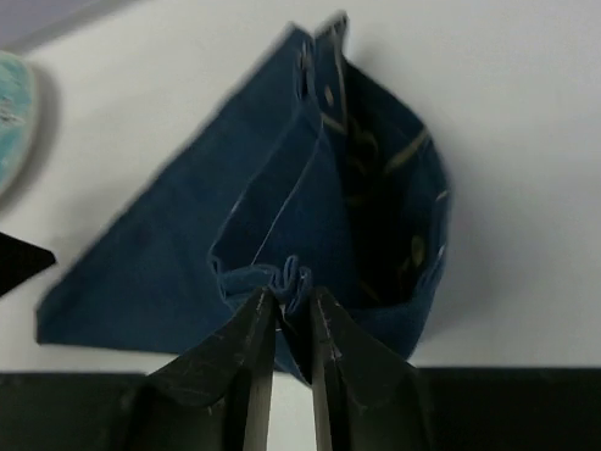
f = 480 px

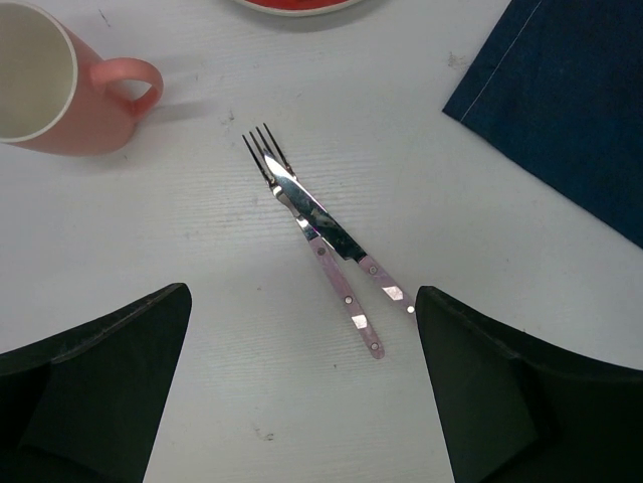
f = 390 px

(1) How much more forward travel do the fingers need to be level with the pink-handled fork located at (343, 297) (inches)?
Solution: 3.7 inches.
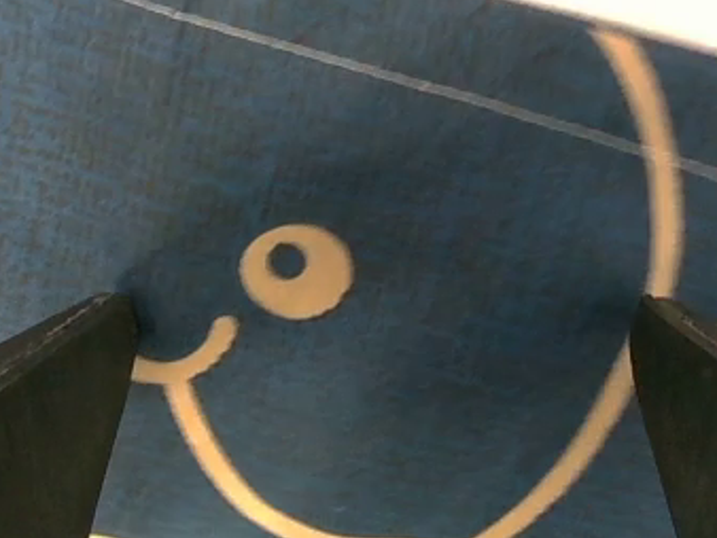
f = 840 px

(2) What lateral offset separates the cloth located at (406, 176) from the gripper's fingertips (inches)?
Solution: 0.2 inches to the right.
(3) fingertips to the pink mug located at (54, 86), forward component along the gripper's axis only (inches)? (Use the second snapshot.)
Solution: 6.1 inches.
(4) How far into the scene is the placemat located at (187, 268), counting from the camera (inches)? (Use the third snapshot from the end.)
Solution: 15.4 inches.
